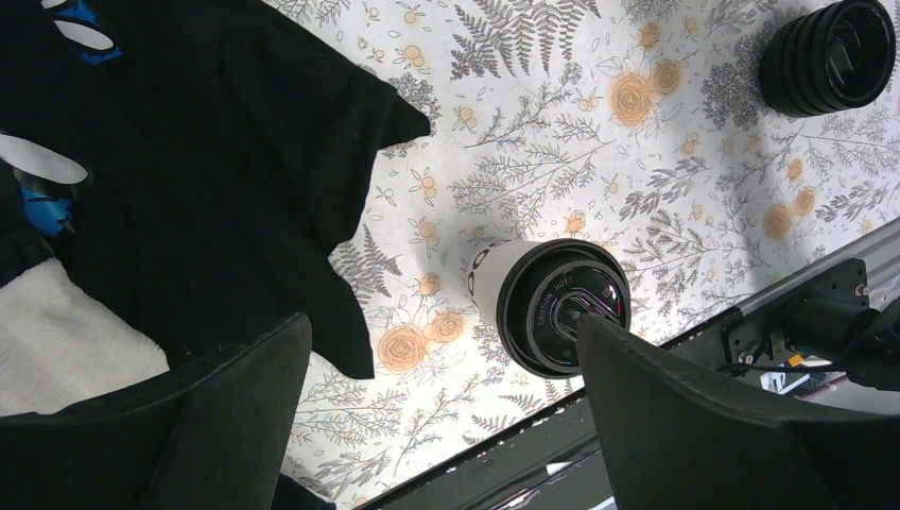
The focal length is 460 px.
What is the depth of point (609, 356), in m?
0.119
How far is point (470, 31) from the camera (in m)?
0.347
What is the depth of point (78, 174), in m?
0.250
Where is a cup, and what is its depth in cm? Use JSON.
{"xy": [538, 284], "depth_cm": 26.2}
